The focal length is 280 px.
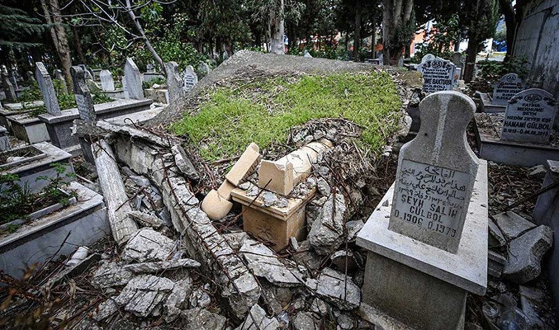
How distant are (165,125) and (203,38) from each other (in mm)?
19424

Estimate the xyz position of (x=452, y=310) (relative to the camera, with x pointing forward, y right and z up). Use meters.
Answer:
(2.09, 1.30, -1.10)

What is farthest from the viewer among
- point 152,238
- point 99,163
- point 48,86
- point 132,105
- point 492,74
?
point 492,74

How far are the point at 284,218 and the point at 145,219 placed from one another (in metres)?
1.84

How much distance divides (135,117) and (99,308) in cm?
546

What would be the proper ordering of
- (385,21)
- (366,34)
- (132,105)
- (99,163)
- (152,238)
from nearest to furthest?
(152,238)
(99,163)
(132,105)
(385,21)
(366,34)

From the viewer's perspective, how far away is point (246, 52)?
8336mm

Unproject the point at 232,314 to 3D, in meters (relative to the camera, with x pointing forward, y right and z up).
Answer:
(2.37, -0.40, -1.27)

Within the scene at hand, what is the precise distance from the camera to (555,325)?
2279mm

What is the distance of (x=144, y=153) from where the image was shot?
4168 mm

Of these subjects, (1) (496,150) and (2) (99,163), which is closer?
(2) (99,163)

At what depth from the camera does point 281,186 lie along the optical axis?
2855 mm

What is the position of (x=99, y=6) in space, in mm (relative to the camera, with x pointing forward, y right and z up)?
(6730, -4356, 3828)

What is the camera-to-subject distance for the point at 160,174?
147 inches

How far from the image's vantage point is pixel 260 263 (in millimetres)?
2555

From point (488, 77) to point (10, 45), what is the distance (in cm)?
1928

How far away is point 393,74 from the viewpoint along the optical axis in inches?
255

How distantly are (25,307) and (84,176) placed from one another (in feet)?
11.7

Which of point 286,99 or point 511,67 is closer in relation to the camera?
point 286,99

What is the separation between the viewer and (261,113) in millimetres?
5012

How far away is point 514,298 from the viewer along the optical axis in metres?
2.52

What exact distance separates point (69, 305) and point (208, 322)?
1310 millimetres

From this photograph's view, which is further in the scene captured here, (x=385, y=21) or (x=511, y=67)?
(x=385, y=21)
